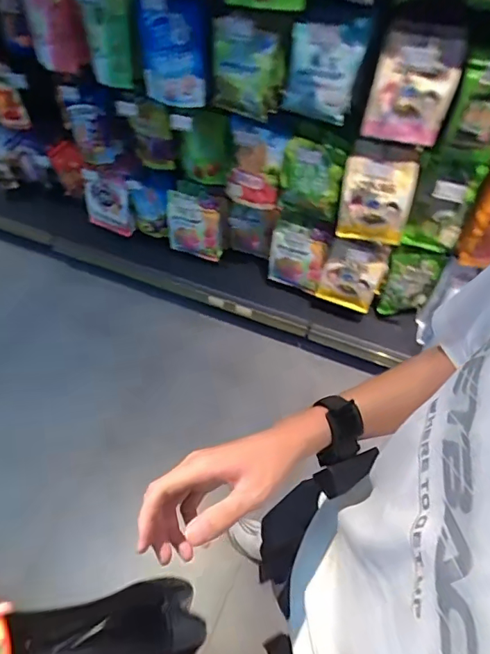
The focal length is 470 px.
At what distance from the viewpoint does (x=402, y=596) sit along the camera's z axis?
283mm

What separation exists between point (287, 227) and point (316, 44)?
566 mm

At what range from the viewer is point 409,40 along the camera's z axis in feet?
3.49

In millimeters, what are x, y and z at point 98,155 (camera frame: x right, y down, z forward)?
(-525, -614, 1682)

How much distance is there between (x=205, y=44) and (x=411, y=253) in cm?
85.1

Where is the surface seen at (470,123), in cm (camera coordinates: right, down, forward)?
(54.1, -48.6, 112.7)

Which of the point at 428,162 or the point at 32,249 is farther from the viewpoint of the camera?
the point at 32,249

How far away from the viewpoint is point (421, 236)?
1.46 m

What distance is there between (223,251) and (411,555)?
167.0cm

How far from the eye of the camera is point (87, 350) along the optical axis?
2.10m

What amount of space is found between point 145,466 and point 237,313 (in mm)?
751

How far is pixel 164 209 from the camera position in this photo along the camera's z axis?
1779mm

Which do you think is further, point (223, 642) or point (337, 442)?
point (223, 642)

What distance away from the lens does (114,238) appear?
6.530 ft

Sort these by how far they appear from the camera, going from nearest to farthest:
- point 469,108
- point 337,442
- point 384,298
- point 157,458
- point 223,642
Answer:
point 337,442 < point 469,108 < point 223,642 < point 384,298 < point 157,458

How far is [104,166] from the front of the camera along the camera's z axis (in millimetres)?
1703

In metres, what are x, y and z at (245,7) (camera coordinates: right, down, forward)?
(0.001, -0.732, 1.080)

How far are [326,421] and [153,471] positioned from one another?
166.1cm

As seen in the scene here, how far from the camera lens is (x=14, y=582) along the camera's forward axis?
1847 millimetres

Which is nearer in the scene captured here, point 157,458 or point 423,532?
point 423,532

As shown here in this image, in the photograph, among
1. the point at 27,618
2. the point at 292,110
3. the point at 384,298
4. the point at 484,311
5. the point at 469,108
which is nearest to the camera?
the point at 27,618

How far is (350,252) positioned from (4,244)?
65.09 inches

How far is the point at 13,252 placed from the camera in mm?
2240
